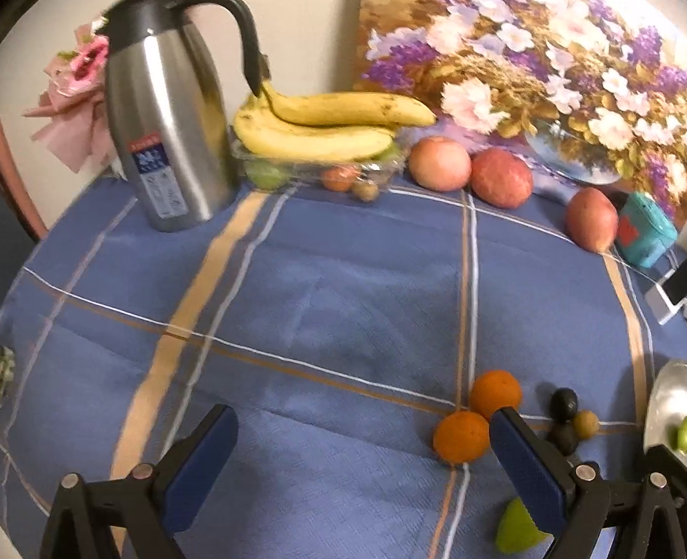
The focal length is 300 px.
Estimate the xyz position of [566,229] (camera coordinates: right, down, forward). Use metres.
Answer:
(0.282, -0.075, 0.309)

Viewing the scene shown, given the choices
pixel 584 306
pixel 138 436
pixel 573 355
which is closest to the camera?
pixel 138 436

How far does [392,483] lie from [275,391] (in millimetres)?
99

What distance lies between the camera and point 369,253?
27.0 centimetres

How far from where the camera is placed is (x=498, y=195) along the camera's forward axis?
1.001 ft

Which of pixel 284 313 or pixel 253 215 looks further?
pixel 253 215

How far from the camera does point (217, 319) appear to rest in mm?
227

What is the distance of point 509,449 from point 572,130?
40.8 centimetres

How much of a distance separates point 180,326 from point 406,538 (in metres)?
0.230

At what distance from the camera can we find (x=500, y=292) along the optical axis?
0.244 metres

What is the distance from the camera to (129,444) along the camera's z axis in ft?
0.526

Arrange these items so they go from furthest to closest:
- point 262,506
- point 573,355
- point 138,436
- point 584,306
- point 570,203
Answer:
point 570,203, point 584,306, point 573,355, point 138,436, point 262,506

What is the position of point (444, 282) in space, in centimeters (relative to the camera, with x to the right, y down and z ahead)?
(8.6, 0.2, 25.0)

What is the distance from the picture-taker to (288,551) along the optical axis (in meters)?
0.126

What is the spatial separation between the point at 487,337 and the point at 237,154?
0.297 meters

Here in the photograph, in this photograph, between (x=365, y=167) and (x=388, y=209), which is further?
(x=388, y=209)

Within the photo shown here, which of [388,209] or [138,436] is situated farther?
[388,209]

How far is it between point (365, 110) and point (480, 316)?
23.0cm

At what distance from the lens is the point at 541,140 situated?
0.306 meters

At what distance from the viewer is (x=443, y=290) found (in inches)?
9.67

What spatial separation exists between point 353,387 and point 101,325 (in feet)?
0.811

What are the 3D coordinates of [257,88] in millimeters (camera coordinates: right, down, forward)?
(-86, -189, 246)

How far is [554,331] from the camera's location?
21.9 cm
